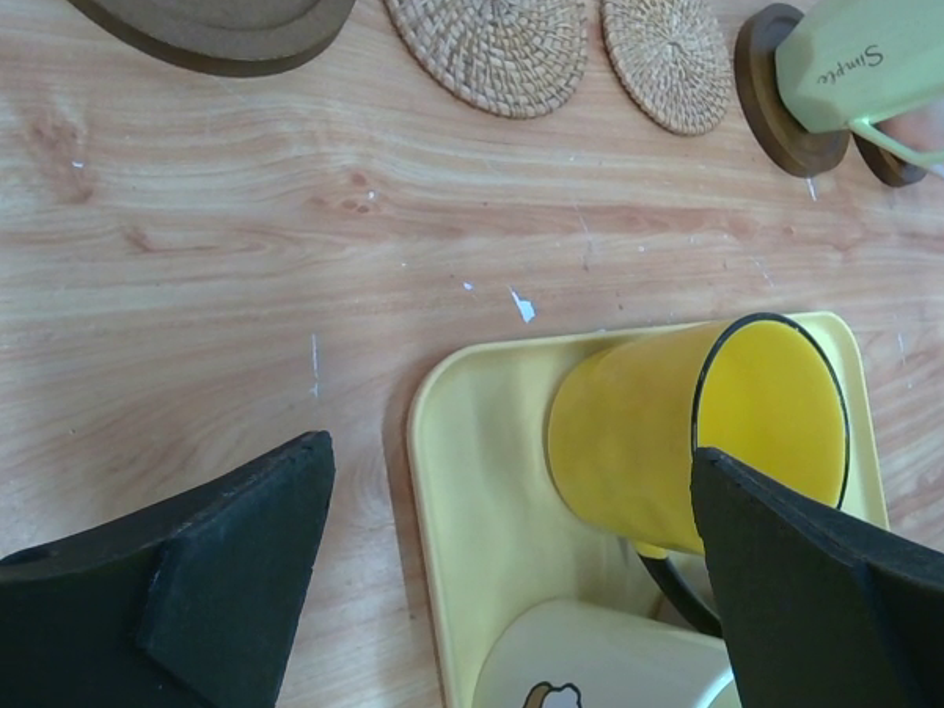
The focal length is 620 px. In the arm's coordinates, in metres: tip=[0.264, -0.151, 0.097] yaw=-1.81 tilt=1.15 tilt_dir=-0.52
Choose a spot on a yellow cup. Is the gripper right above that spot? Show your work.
Yellow cup: pixel (748, 388)
Where the gripper would land: (381, 465)
Error right in the image ~ 0.135 m
Error up in the image ~ 0.037 m
Image right, in the arm's axes = (cos(yaw), sin(yaw)) = (cos(-1.81), sin(-1.81)) = (-0.237, -0.972)
Image up, in the arm's axes = (-sin(yaw), cos(yaw)) = (0.972, -0.237)
Move = error right * image right + error up * image up = 0.135 * (-0.237, -0.972) + 0.037 * (0.972, -0.237) = (0.004, -0.140) m
New position = tip + move = (0.264, -0.151) + (0.004, -0.140) = (0.268, -0.291) m
Length of the move = sqrt(0.004**2 + (-0.140)**2) = 0.140 m
Lined up (within 0.02 m)? 0.140 >= 0.02, so no
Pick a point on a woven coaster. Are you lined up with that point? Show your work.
Woven coaster: pixel (508, 54)
Where the gripper would land: (381, 465)
Error right in the image ~ 0.040 m
Error up in the image ~ 0.181 m
Image right, in the arm's axes = (cos(yaw), sin(yaw)) = (cos(-1.81), sin(-1.81)) = (-0.237, -0.972)
Image up, in the arm's axes = (-sin(yaw), cos(yaw)) = (0.972, -0.237)
Move = error right * image right + error up * image up = 0.040 * (-0.237, -0.972) + 0.181 * (0.972, -0.237) = (0.166, -0.082) m
New position = tip + move = (0.264, -0.151) + (0.166, -0.082) = (0.430, -0.233) m
Length of the move = sqrt(0.166**2 + (-0.082)**2) = 0.185 m
Lined up (within 0.02 m)? 0.185 >= 0.02, so no
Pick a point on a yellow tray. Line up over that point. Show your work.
Yellow tray: pixel (504, 543)
Where the gripper would land: (381, 465)
Error right in the image ~ 0.053 m
Error up in the image ~ -0.028 m
Image right, in the arm's axes = (cos(yaw), sin(yaw)) = (cos(-1.81), sin(-1.81)) = (-0.237, -0.972)
Image up, in the arm's axes = (-sin(yaw), cos(yaw)) = (0.972, -0.237)
Move = error right * image right + error up * image up = 0.053 * (-0.237, -0.972) + (-0.028) * (0.972, -0.237) = (-0.040, -0.045) m
New position = tip + move = (0.264, -0.151) + (-0.040, -0.045) = (0.224, -0.196) m
Length of the move = sqrt((-0.040)**2 + (-0.045)**2) = 0.060 m
Lined up before the move (within 0.02 m)? 0.060 >= 0.02, so no
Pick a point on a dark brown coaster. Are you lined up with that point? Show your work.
Dark brown coaster: pixel (804, 153)
Where the gripper would land: (381, 465)
Error right in the image ~ 0.256 m
Error up in the image ~ 0.207 m
Image right, in the arm's axes = (cos(yaw), sin(yaw)) = (cos(-1.81), sin(-1.81)) = (-0.237, -0.972)
Image up, in the arm's axes = (-sin(yaw), cos(yaw)) = (0.972, -0.237)
Move = error right * image right + error up * image up = 0.256 * (-0.237, -0.972) + 0.207 * (0.972, -0.237) = (0.141, -0.298) m
New position = tip + move = (0.264, -0.151) + (0.141, -0.298) = (0.405, -0.449) m
Length of the move = sqrt(0.141**2 + (-0.298)**2) = 0.330 m
Lined up (within 0.02 m)? 0.330 >= 0.02, so no
